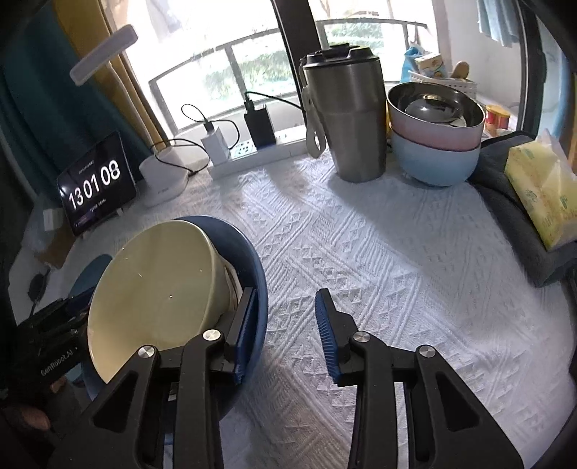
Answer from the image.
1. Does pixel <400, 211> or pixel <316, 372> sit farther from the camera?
pixel <400, 211>
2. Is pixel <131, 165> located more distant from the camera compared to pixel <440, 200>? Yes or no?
Yes
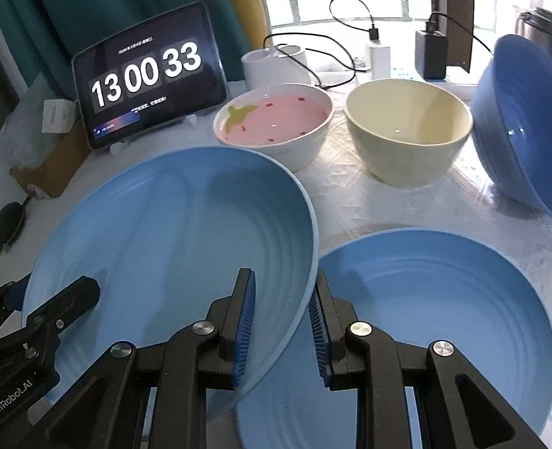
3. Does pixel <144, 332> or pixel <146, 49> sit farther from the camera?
pixel <146, 49>
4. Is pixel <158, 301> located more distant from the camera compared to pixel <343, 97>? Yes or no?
No
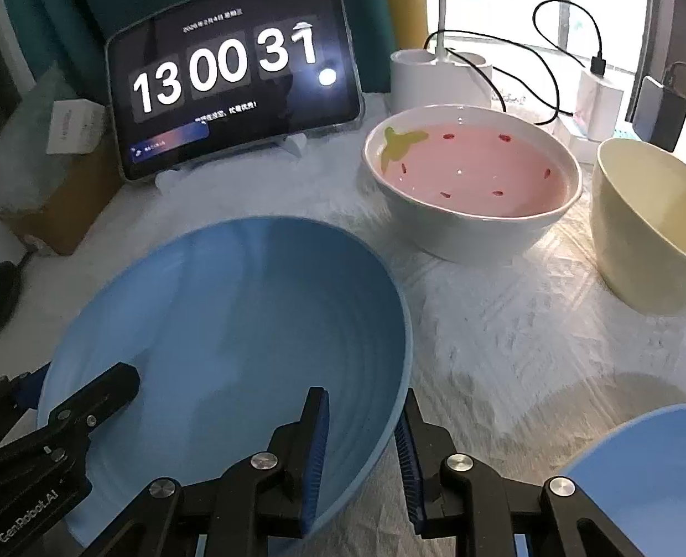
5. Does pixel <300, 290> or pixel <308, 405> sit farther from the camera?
pixel <300, 290>
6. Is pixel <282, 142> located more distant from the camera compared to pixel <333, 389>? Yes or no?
Yes
